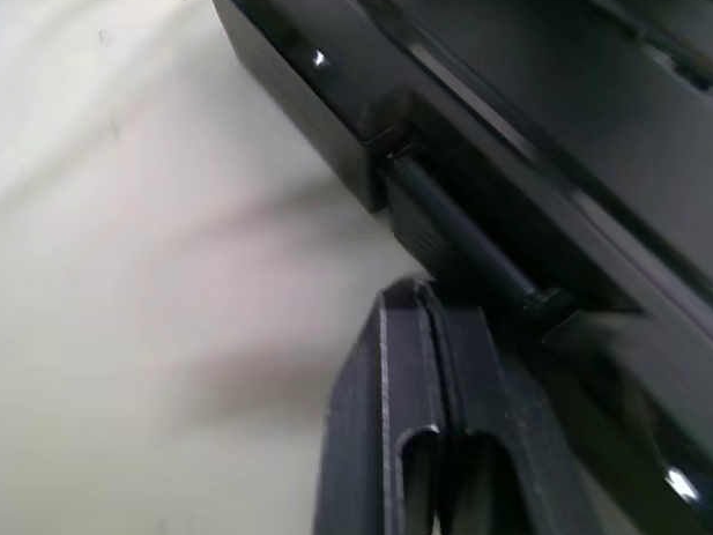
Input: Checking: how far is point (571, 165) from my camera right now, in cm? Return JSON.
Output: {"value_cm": 6.9}
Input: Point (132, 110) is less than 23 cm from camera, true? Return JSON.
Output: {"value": true}
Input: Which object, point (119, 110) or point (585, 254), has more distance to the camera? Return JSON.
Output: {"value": "point (119, 110)"}
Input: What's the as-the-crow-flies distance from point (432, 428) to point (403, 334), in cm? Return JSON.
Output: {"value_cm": 1.6}
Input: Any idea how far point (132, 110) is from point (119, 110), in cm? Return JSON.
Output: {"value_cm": 0.4}
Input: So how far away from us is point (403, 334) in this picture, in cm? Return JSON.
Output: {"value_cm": 6.9}
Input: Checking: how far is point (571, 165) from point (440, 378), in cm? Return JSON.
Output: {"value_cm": 3.7}
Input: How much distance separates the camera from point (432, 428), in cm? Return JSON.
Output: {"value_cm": 5.8}
